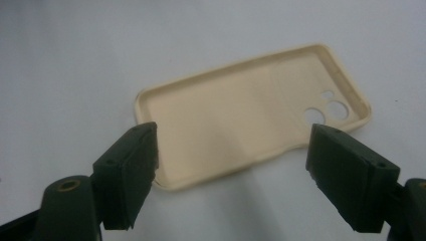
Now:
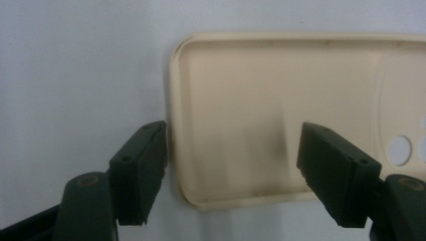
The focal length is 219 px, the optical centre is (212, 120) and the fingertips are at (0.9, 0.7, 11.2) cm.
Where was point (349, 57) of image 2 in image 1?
[248, 74]
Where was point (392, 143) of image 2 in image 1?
[305, 115]
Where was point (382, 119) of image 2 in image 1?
[289, 103]
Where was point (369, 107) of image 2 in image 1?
[276, 98]
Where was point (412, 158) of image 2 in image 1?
[327, 120]
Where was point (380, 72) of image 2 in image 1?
[273, 77]
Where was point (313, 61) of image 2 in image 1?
[226, 83]
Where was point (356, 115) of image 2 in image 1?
[269, 106]
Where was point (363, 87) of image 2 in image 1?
[266, 89]
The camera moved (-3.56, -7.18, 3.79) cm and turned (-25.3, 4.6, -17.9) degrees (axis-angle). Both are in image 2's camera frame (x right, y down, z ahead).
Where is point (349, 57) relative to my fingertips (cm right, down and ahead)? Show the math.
In image 1: (248, 74)
Lens distortion: small
With the camera's turn undone = (248, 74) rotated by (25.3, -4.6, 17.9) degrees = (268, -28)
Shift in y = -28 - 57 = -85 px
Pixels from centre = -28 - 120 = -148 px
Depth = (focal length · move down - pixels from centre · move ahead) / shift = (219 · (-7.18) - (-148) · 3.79) / (-85) = (-1572.42 - (-560.92)) / (-85) = -1011.5 / (-85) = 11.9 cm
Right of the camera = (x - centre x) · depth / focal length = (349 - 212) · 11.9 / 219 = 7.4 cm
Down from the camera = (y - centre y) · depth / focal length = (57 - 120) · 11.9 / 219 = -3.4 cm
Offset = (right, down, depth) - fingertips = (7.4, -3.4, 11.9) - (0.9, 0.7, 11.2) = (6.5, -4.1, 0.7) cm
Would closing now pinch that exact spot? no
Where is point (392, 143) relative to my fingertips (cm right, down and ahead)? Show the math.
In image 1: (305, 115)
Lens distortion: small
With the camera's turn undone = (305, 115) rotated by (25.3, -4.6, 17.9) degrees = (304, 44)
Shift in y = 44 - 143 = -99 px
Pixels from centre = 44 - 120 = -76 px
Depth = (focal length · move down - pixels from centre · move ahead) / shift = (219 · (-7.18) - (-76) · 3.79) / (-99) = (-1572.42 - (-288.04)) / (-99) = -1284.38 / (-99) = 13.0 cm
Right of the camera = (x - centre x) · depth / focal length = (392 - 212) · 13.0 / 219 = 10.7 cm
Down from the camera = (y - centre y) · depth / focal length = (143 - 120) · 13.0 / 219 = 1.4 cm
Offset = (right, down, depth) - fingertips = (10.7, 1.4, 13.0) - (0.9, 0.7, 11.2) = (9.8, 0.7, 1.8) cm
Would closing now pinch that exact spot? no
